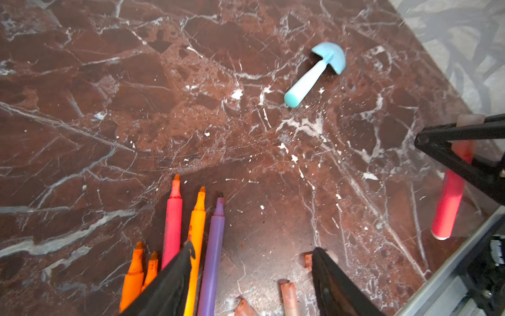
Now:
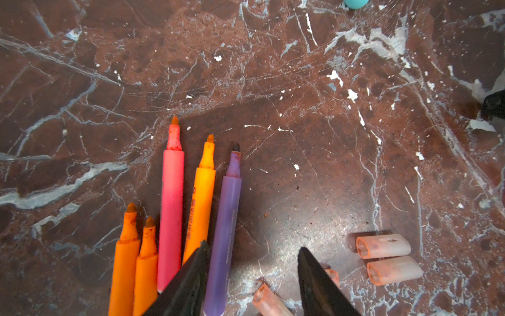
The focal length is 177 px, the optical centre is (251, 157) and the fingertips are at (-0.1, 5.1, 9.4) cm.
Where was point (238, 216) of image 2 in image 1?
[222, 246]
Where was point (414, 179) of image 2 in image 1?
[337, 212]
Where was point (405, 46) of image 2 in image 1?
[322, 129]
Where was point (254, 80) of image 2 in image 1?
[232, 149]
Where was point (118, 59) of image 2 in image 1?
[133, 133]
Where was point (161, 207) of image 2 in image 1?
[164, 243]
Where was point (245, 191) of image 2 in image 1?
[227, 227]
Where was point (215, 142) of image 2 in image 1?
[205, 191]
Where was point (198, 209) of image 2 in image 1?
[193, 242]
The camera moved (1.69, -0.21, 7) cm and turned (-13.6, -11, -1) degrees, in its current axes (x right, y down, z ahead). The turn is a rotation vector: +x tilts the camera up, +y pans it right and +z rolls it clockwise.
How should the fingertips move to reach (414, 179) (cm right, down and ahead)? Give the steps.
Same point in image 1: (337, 212)
Lens distortion: small
With the camera's turn undone = (337, 212) rotated by (13.6, 11, 1) degrees = (378, 174)
Shift in x = 378 - 414 = -36 px
Pixels from centre = 378 - 251 = 127 px
Depth = (focal length * move right - pixels from centre * move ahead) / shift = (177 * 1.69 - 127 * 7) / (-36) = (299.13 - 889) / (-36) = -589.87 / (-36) = 16.4 cm
Right of the camera ~ 15.2 cm
Down from the camera ~ 1.9 cm
From the fingertips = (right, down, depth) - fingertips = (15.2, 1.9, 16.4) - (-0.1, 5.1, 9.4) = (15.3, -3.2, 7.0) cm
Is that point where the fingertips would close? no
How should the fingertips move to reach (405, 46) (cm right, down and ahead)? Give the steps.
Same point in image 1: (322, 129)
Lens distortion: small, but non-square pixels can throw off triangulation
Depth ~ 17.5 cm
Right of the camera ~ 15.3 cm
Down from the camera ~ -10.3 cm
From the fingertips = (right, down, depth) - fingertips = (15.3, -10.3, 17.5) - (-0.1, 5.1, 9.4) = (15.4, -15.4, 8.1) cm
Is that point where the fingertips would close? no
